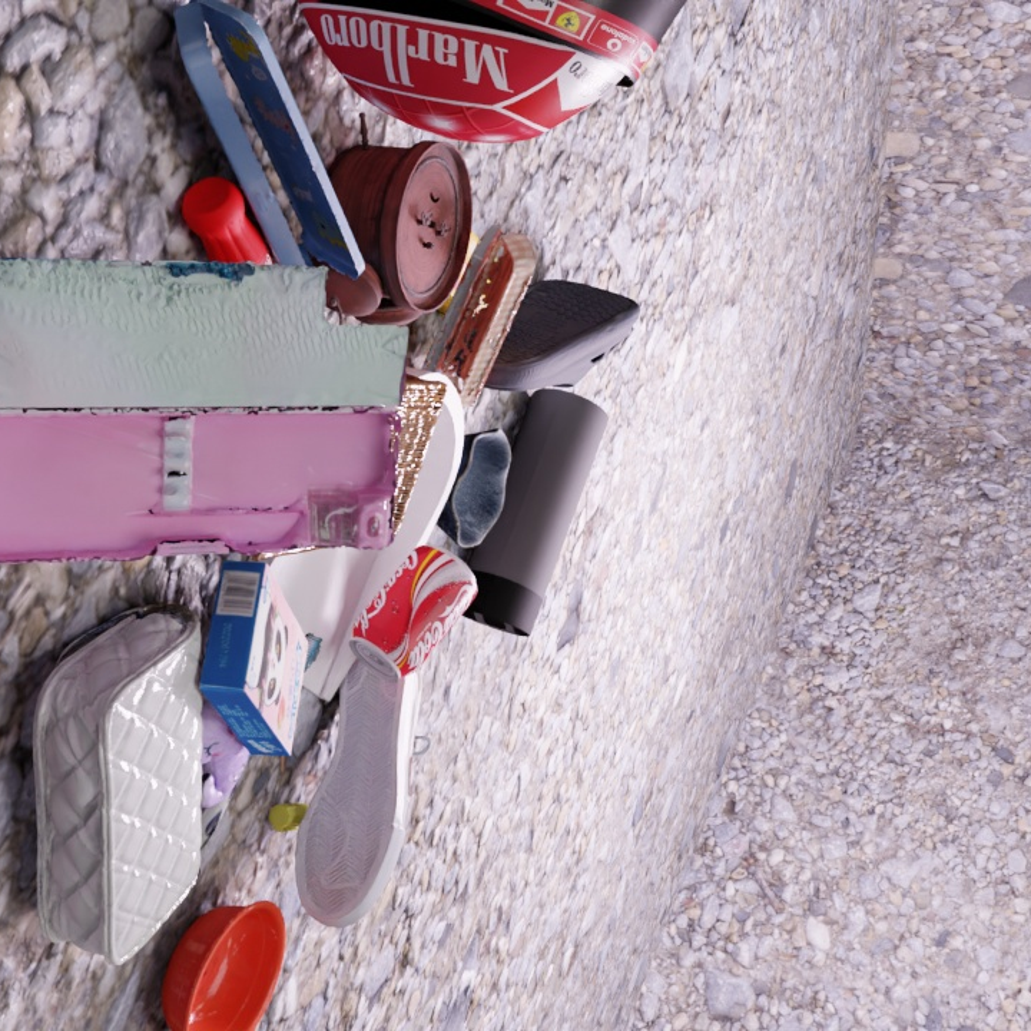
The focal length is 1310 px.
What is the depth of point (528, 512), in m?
1.26
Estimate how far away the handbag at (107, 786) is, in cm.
80.5
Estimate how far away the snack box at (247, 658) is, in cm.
87.9
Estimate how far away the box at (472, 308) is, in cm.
103.2
